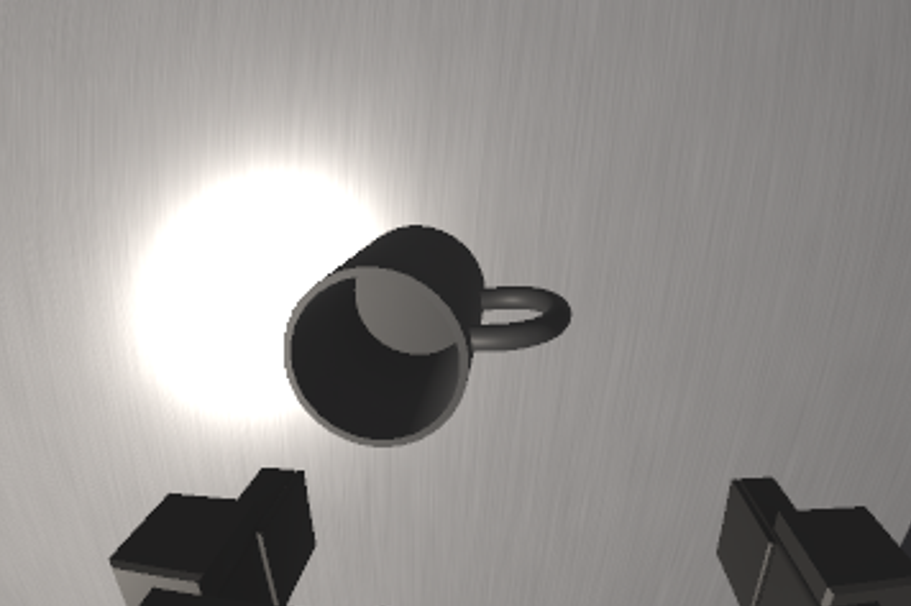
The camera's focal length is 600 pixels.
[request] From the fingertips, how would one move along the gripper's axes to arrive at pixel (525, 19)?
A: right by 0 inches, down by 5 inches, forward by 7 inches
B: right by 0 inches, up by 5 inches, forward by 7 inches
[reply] B
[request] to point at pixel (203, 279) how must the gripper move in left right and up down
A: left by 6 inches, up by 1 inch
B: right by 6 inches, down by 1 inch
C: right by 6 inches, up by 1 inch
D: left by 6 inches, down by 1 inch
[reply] A
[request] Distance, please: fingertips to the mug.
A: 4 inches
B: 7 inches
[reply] B
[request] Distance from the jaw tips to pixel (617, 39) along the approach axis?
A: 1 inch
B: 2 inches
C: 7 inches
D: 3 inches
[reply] C
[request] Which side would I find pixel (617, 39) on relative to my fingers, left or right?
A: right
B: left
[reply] A
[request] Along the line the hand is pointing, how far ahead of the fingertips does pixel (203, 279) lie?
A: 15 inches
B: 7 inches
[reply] B
